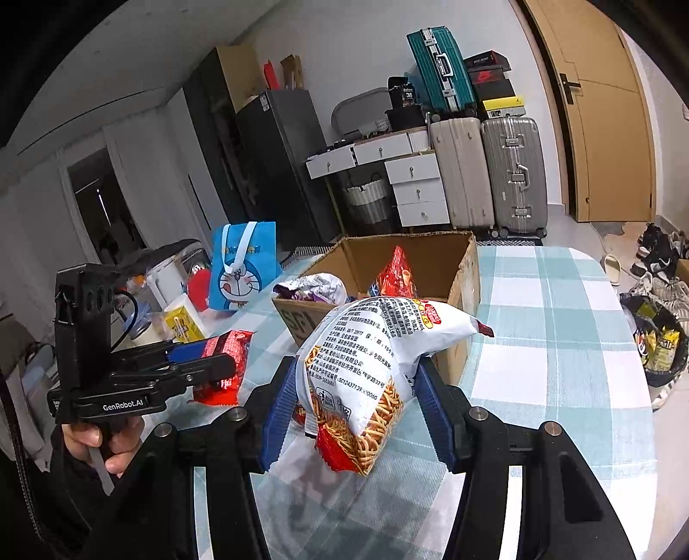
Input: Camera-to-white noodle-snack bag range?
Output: 10.4 centimetres
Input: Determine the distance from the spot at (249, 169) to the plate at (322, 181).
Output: I can't see the plate here.
